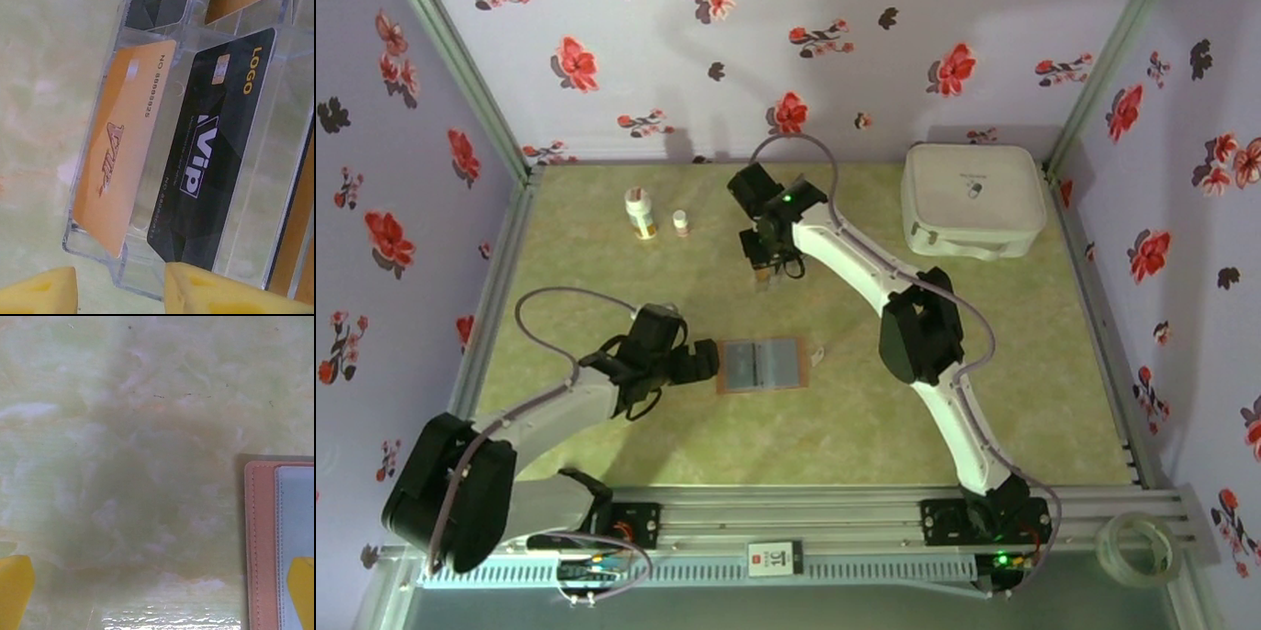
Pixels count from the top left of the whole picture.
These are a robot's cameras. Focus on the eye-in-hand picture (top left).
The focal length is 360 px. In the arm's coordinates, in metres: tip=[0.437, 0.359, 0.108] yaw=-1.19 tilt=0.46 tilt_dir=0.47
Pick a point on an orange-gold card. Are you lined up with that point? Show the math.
Orange-gold card: pixel (116, 150)
Where the gripper would land: (124, 239)
Gap right in the picture ~ -0.003 m
Gap up in the picture ~ 0.033 m
Picture right, in the arm's axes = (cos(yaw), sin(yaw)) = (cos(-1.19), sin(-1.19)) = (0.372, -0.928)
Picture up, in the arm's axes = (-sin(yaw), cos(yaw)) = (0.928, 0.372)
Move = gap right * picture right + gap up * picture up = -0.003 * (0.372, -0.928) + 0.033 * (0.928, 0.372) = (0.030, 0.015) m
Goal = tip + move = (0.437, 0.359) + (0.030, 0.015) = (0.467, 0.374) m
Length of the move = sqrt(0.030**2 + 0.015**2) = 0.034 m
Lined up (within 0.02 m)? 0.034 >= 0.02, so no
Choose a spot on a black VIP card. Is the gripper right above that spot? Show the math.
Black VIP card: pixel (208, 163)
Where the gripper would land: (124, 239)
Gap right in the picture ~ 0.030 m
Gap up in the picture ~ 0.028 m
Picture right, in the arm's axes = (cos(yaw), sin(yaw)) = (cos(-1.19), sin(-1.19)) = (0.372, -0.928)
Picture up, in the arm's axes = (-sin(yaw), cos(yaw)) = (0.928, 0.372)
Move = gap right * picture right + gap up * picture up = 0.030 * (0.372, -0.928) + 0.028 * (0.928, 0.372) = (0.037, -0.017) m
Goal = tip + move = (0.437, 0.359) + (0.037, -0.017) = (0.474, 0.342) m
Length of the move = sqrt(0.037**2 + (-0.017)**2) = 0.041 m
Lined up (within 0.02 m)? 0.041 >= 0.02, so no
